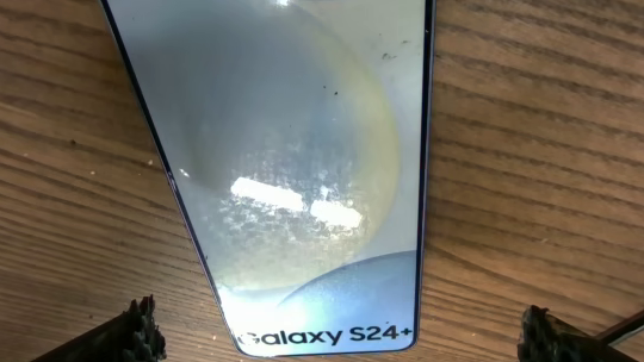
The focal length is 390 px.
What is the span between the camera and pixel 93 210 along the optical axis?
13.4cm

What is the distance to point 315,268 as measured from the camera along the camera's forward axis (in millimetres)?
134

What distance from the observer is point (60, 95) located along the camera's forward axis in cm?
11.3

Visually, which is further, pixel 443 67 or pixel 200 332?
pixel 200 332

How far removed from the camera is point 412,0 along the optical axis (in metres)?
0.088

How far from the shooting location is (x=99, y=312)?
0.163 m

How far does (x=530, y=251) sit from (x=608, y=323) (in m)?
0.062

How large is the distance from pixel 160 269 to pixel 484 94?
12.8 centimetres

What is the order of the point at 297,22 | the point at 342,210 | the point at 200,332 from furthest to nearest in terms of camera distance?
1. the point at 200,332
2. the point at 342,210
3. the point at 297,22

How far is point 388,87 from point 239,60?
0.124 feet

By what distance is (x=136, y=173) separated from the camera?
126 millimetres

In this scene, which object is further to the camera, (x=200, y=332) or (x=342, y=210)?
(x=200, y=332)

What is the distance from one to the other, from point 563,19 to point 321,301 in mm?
116

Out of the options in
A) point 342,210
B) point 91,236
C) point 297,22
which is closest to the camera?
point 297,22

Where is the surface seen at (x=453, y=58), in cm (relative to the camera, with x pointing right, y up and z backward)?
(3.5, 3.3, -10.2)

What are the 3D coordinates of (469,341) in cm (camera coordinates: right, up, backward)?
(6.6, -7.1, -16.6)

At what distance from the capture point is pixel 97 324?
167mm

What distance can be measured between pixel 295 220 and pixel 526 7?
3.40 inches

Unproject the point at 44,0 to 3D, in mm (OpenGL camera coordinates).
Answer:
(-68, 44, -99)

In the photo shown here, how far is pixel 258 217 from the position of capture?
123mm

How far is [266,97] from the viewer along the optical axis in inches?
4.03

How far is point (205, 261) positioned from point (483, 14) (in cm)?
11.3
